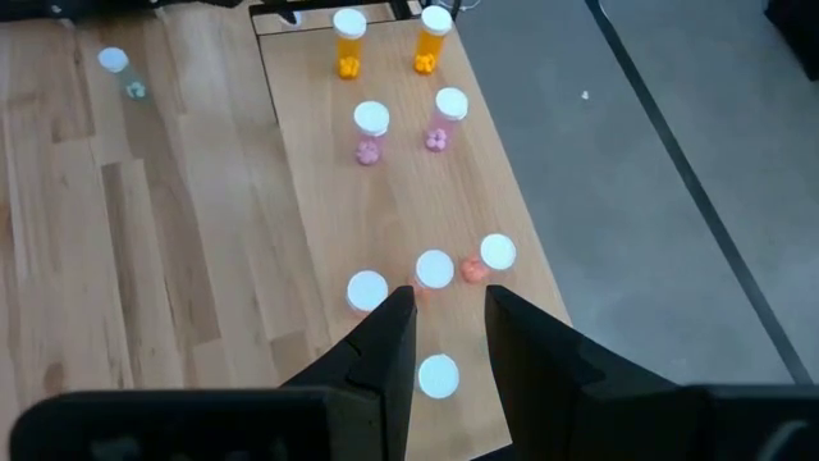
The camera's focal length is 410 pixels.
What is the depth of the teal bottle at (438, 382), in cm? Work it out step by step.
Physical span ≈ 2.7 cm
Opposite edges: (438, 354), (438, 398)
Apparent span = 398 - 354 = 44 px
Distance from the camera = focal length × physical span / apparent span = 410 × 2.7 / 44 = 25.2 cm
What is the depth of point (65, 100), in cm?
48.2
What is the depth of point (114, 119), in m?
0.486
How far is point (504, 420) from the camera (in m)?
0.319
